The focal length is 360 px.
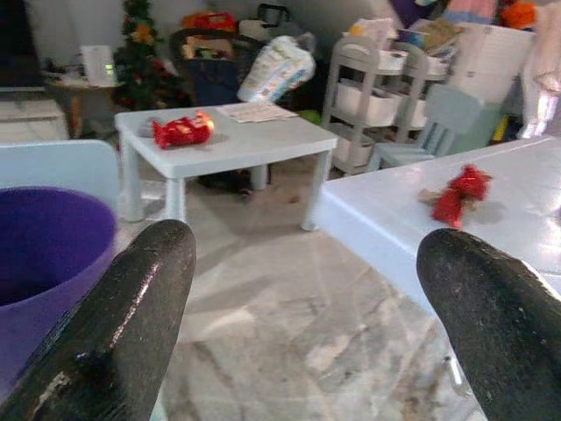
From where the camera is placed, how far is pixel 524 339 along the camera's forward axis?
2.42 inches

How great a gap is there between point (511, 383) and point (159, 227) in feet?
0.27

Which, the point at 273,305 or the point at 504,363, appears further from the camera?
the point at 273,305

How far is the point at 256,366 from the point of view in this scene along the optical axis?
981mm

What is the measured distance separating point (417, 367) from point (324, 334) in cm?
28.3

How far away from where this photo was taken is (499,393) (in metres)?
0.07

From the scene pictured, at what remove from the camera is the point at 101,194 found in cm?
68.8

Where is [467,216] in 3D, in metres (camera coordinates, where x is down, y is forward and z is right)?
(0.008, 0.373, 0.195)

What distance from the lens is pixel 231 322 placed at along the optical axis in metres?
1.09

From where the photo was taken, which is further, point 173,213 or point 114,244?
point 173,213

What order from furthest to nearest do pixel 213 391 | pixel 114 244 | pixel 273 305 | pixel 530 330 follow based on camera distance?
pixel 273 305, pixel 213 391, pixel 114 244, pixel 530 330

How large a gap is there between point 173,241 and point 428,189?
1.292ft

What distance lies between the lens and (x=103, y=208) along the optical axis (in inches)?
22.44

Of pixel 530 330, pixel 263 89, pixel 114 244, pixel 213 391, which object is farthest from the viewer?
pixel 263 89

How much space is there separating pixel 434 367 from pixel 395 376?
13.5cm

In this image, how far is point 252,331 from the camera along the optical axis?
1078 millimetres

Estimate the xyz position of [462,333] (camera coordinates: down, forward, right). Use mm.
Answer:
(29, 83, 42)

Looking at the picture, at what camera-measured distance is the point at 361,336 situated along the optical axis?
3.624 feet

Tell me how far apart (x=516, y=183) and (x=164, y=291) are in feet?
1.91

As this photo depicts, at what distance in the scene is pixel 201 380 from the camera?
3.049 feet

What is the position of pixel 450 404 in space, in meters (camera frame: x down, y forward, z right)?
(0.532, 0.961, 0.458)

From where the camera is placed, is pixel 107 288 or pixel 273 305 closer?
pixel 107 288

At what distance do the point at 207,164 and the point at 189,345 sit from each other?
51.9 centimetres
